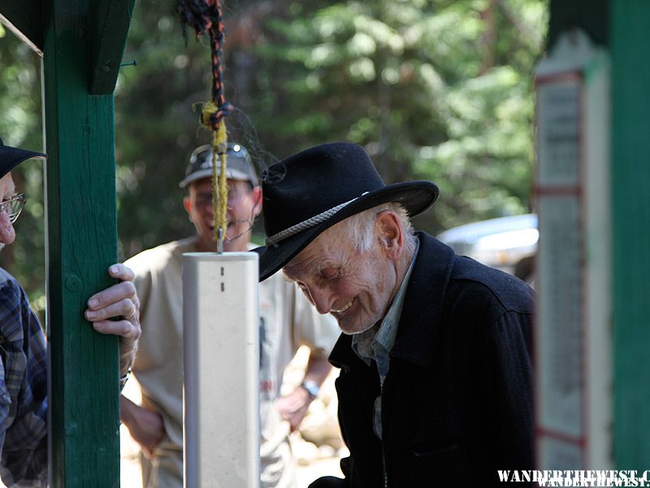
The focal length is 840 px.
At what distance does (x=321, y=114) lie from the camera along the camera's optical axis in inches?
541

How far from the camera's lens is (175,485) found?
11.1 ft

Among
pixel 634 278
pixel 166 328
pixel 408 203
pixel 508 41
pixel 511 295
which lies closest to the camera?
pixel 634 278

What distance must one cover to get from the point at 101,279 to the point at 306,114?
11910mm

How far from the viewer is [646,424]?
904mm

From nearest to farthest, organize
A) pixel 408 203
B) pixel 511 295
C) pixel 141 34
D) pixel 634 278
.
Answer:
pixel 634 278 → pixel 511 295 → pixel 408 203 → pixel 141 34

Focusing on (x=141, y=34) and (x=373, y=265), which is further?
(x=141, y=34)

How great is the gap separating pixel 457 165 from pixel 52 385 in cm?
1273

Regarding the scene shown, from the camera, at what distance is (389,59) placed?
45.2ft

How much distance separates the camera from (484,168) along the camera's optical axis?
591 inches

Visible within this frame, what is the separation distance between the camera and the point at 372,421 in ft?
7.34

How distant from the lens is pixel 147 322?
3.49 meters

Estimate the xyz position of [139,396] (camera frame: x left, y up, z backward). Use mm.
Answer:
(822, -675, -3710)

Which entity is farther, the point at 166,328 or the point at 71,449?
the point at 166,328

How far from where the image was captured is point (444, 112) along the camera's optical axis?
14.2 metres

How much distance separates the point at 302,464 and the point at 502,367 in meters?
5.28

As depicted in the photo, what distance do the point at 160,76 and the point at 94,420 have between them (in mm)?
12286

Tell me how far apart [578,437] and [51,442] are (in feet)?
5.70

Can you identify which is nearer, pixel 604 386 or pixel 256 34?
pixel 604 386

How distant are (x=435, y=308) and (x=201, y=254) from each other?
0.88 metres

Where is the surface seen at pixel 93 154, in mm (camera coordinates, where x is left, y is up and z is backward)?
(587, 228, -2127)

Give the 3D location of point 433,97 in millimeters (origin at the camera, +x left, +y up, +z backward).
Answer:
(-1825, 2468, -14128)

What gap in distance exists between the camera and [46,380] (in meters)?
2.43
